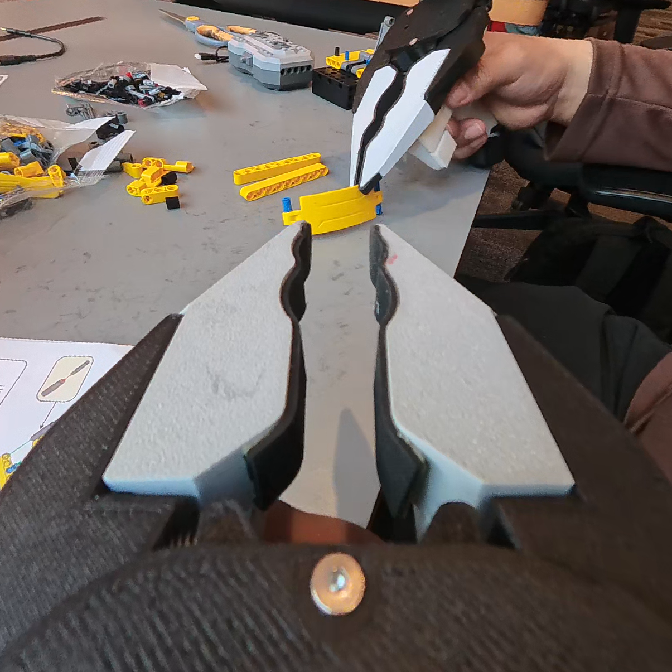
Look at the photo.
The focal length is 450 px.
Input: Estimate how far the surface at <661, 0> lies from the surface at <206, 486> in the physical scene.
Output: 148.0 centimeters
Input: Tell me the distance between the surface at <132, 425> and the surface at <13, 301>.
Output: 19.5 centimeters
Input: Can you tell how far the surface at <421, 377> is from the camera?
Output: 8.2 centimeters
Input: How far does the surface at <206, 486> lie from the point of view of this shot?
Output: 6.8 centimeters
